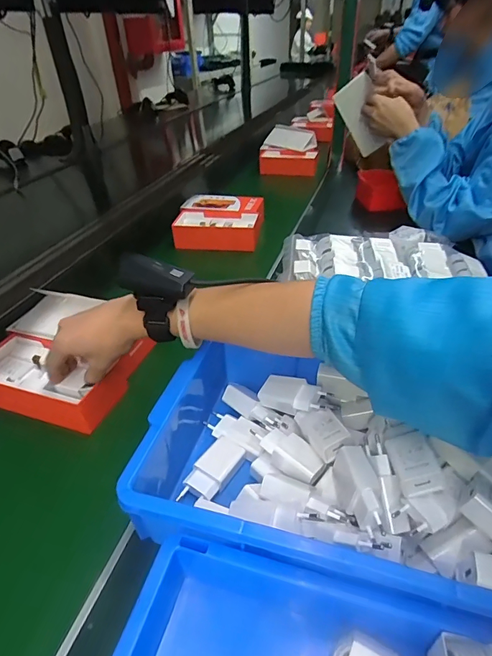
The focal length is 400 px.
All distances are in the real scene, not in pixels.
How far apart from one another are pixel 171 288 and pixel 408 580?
0.301m

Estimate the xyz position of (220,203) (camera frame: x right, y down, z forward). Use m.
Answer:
(-0.057, -0.286, 0.934)

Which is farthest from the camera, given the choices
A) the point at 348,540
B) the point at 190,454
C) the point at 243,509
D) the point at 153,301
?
the point at 190,454

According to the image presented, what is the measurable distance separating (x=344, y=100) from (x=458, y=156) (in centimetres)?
37.1

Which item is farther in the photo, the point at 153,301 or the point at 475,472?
the point at 153,301

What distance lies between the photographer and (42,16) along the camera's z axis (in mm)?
1247

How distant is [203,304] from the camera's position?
1.322ft

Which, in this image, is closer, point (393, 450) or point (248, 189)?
point (393, 450)

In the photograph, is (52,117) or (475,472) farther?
(52,117)

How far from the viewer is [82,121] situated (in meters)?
1.448

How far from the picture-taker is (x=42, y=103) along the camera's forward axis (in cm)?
140.0

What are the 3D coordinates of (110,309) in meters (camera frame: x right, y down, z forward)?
(-0.146, -0.019, 0.439)

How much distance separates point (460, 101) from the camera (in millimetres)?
1172

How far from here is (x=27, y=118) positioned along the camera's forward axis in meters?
1.396

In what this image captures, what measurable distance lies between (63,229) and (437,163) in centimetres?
135.4

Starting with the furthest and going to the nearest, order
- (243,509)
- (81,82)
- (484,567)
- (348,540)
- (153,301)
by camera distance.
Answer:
(81,82), (153,301), (243,509), (348,540), (484,567)

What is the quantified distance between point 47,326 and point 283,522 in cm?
42.6

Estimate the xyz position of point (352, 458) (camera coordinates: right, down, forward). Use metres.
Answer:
(0.095, 0.117, 0.352)

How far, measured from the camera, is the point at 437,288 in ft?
0.986

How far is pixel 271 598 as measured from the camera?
325 millimetres

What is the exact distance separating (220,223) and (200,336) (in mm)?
507

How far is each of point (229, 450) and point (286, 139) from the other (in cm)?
114.6

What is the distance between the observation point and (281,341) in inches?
15.68
